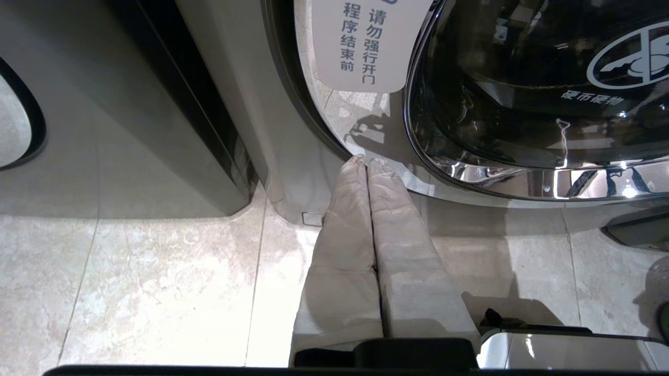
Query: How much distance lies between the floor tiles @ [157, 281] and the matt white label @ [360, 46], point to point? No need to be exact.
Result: ~67 cm
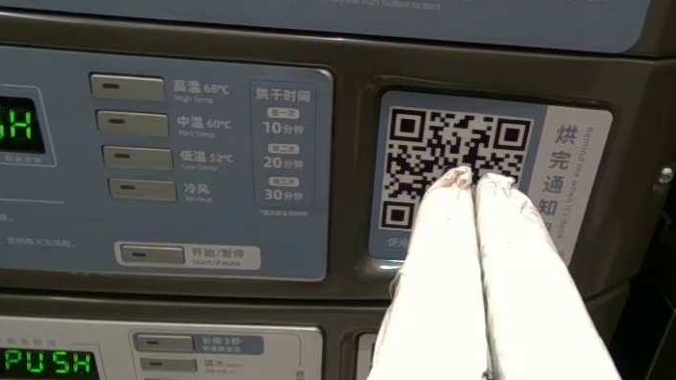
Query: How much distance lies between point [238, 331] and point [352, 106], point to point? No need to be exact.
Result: ~13 cm
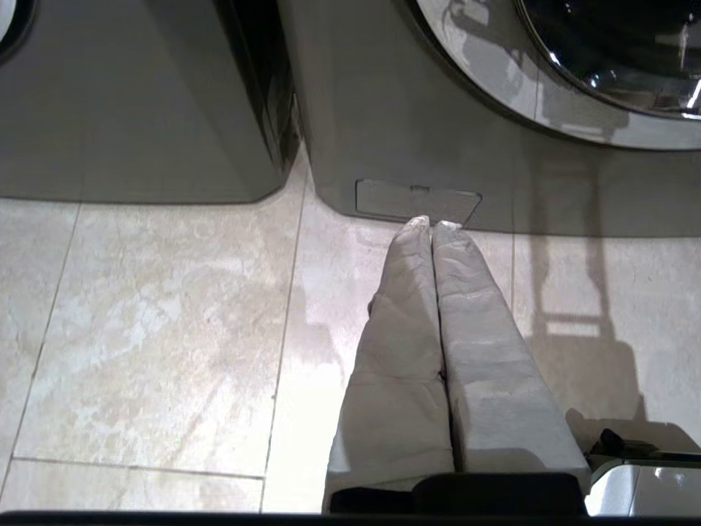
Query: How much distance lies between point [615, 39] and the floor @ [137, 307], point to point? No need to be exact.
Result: ~68 cm
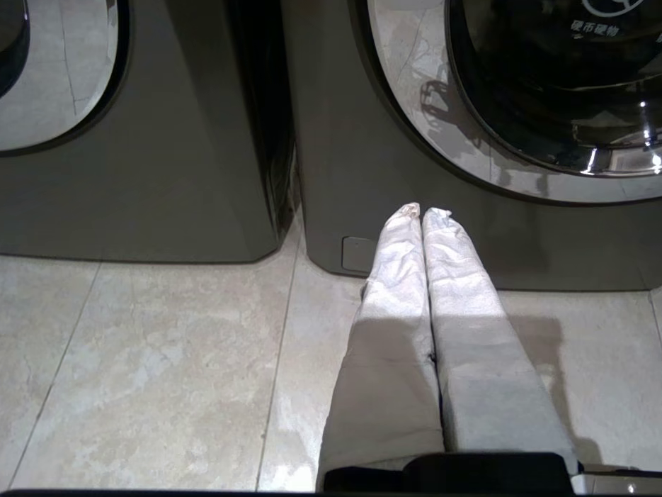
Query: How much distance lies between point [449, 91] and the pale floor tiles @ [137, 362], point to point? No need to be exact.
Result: ~64 cm
